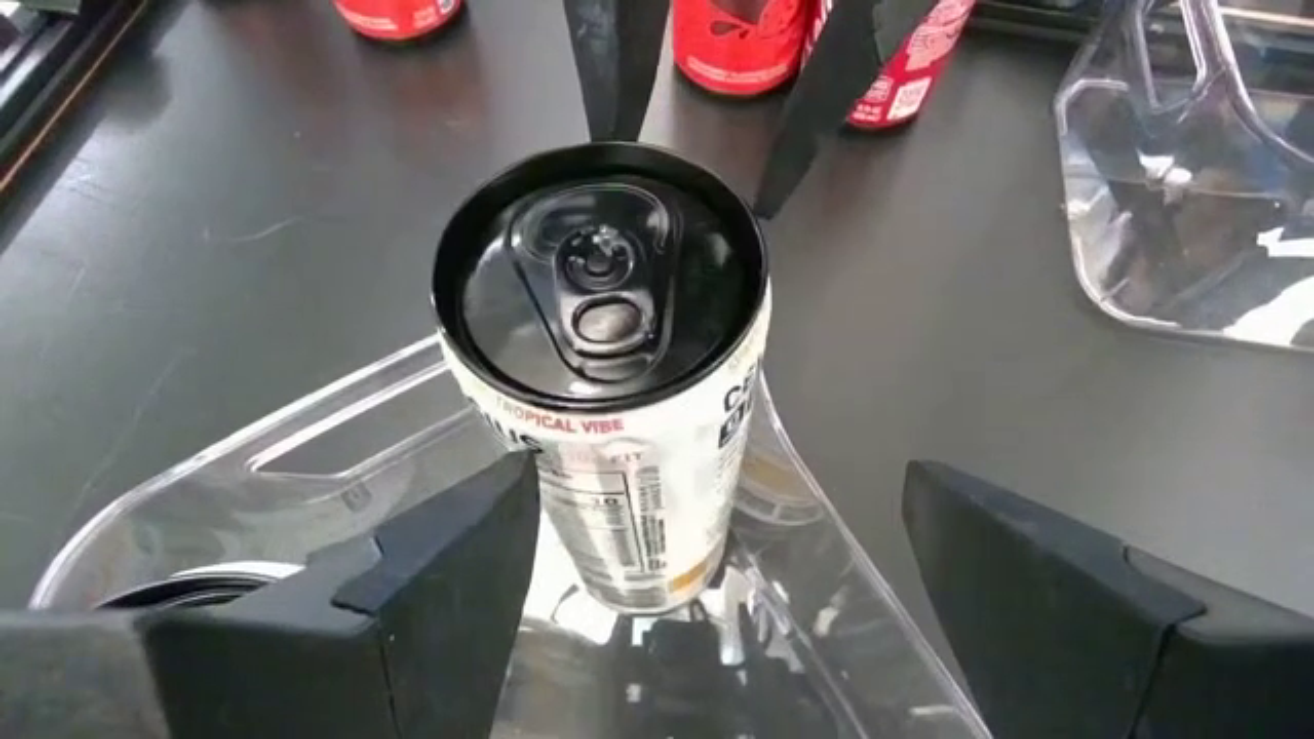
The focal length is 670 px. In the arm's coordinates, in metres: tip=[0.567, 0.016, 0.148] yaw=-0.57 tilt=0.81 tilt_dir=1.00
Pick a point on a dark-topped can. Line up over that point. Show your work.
Dark-topped can: pixel (604, 288)
Spot straight below the gripper: (696, 599)
Gap right in the picture ≈ -0.019 m
Gap up in the picture ≈ 0.022 m
Picture right, in the arm's axes = (cos(yaw), sin(yaw)) = (cos(-0.57), sin(-0.57)) = (0.842, -0.540)
Picture up, in the arm's axes = (-sin(yaw), cos(yaw)) = (0.540, 0.842)
Move = gap right · picture right + gap up · picture up = -0.019 · (0.842, -0.540) + 0.022 · (0.540, 0.842) = (-0.004, 0.029) m
Goal = tip + move = (0.567, 0.016) + (-0.004, 0.029) = (0.563, 0.045) m
Length of the move = √((-0.004)² + 0.029²) = 0.029 m
Lined up before moving (within 0.02 m)? 0.029 ≥ 0.02, so no
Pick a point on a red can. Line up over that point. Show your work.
Red can: pixel (736, 33)
Spot straight below the gripper: (696, 599)
Gap right in the picture ≈ 0.018 m
Gap up in the picture ≈ 0.216 m
Picture right, in the arm's axes = (cos(yaw), sin(yaw)) = (cos(-0.57), sin(-0.57)) = (0.842, -0.540)
Picture up, in the arm's axes = (-sin(yaw), cos(yaw)) = (0.540, 0.842)
Move = gap right · picture right + gap up · picture up = 0.018 · (0.842, -0.540) + 0.216 · (0.540, 0.842) = (0.132, 0.172) m
Goal = tip + move = (0.567, 0.016) + (0.132, 0.172) = (0.699, 0.188) m
Length of the move = √(0.132² + 0.172²) = 0.217 m
Lined up before moving (within 0.02 m)? 0.217 ≥ 0.02, so no
